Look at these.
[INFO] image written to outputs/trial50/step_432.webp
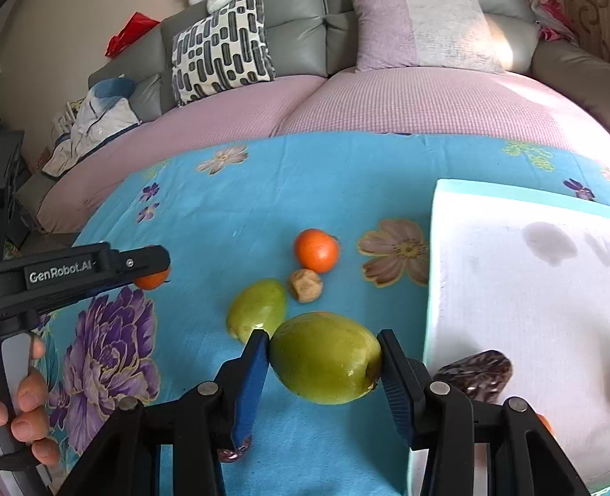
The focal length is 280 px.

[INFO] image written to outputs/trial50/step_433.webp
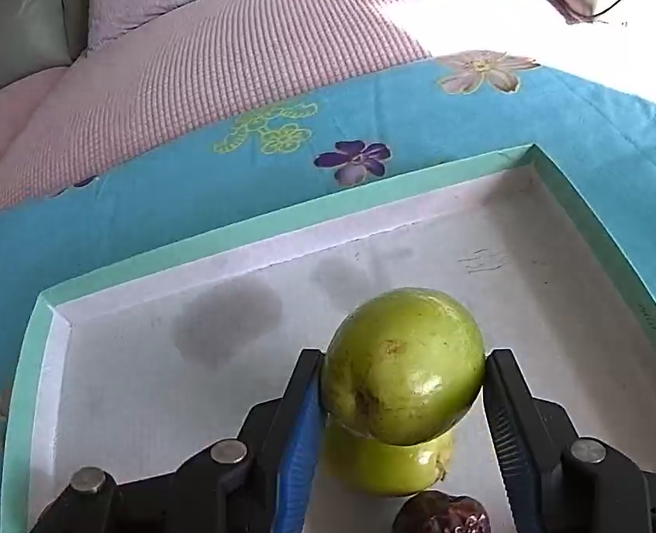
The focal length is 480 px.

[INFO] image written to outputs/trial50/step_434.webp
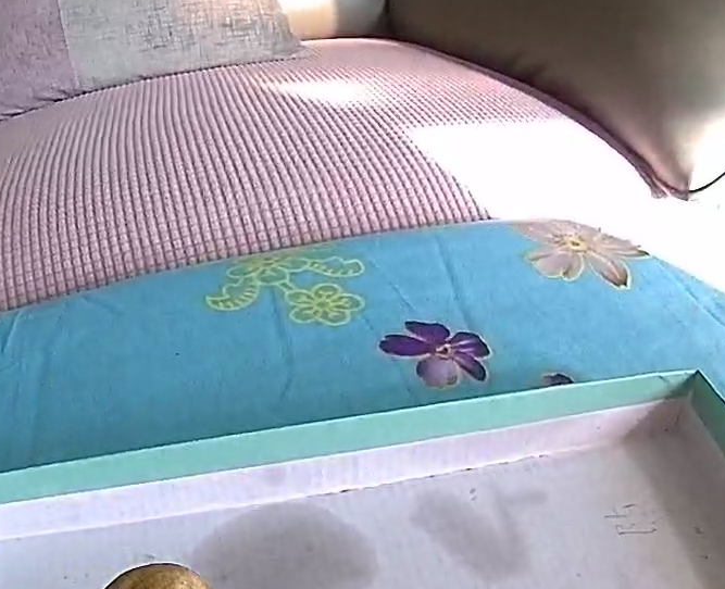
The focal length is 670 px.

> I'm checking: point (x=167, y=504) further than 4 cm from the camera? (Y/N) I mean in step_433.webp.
Y
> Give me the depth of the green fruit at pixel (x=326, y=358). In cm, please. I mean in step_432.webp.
9.3
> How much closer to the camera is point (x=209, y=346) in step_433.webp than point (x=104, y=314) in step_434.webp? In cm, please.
9.2
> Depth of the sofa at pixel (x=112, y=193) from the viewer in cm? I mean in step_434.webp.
43.3
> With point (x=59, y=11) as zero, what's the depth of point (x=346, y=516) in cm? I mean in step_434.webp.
-40.5
